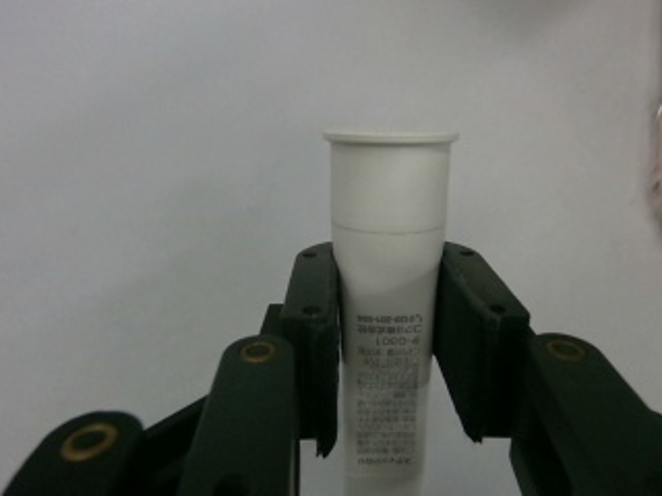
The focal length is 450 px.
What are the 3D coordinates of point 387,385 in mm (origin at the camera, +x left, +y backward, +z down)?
(-10, -82, 25)

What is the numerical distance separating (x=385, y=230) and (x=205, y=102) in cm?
12.4

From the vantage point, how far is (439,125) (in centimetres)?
17.0

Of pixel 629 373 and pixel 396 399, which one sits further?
pixel 629 373

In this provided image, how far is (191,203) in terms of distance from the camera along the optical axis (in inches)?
6.33

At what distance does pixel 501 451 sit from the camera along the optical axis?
0.145 meters

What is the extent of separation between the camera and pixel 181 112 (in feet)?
0.552

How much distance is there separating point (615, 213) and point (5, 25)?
9.58 inches

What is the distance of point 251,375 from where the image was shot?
61 millimetres

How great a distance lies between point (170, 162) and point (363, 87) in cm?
7.7

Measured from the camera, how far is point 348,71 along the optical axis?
17.4cm

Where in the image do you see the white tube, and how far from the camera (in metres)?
(387, 342), 0.079 metres

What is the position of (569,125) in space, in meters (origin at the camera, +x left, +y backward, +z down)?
(-0.094, -0.172, -0.048)

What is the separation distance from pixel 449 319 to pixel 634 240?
125 mm

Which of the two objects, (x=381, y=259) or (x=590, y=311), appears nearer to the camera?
(x=381, y=259)

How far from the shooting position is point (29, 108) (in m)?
0.167

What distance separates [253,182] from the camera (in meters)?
0.163

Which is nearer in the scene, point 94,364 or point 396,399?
point 396,399
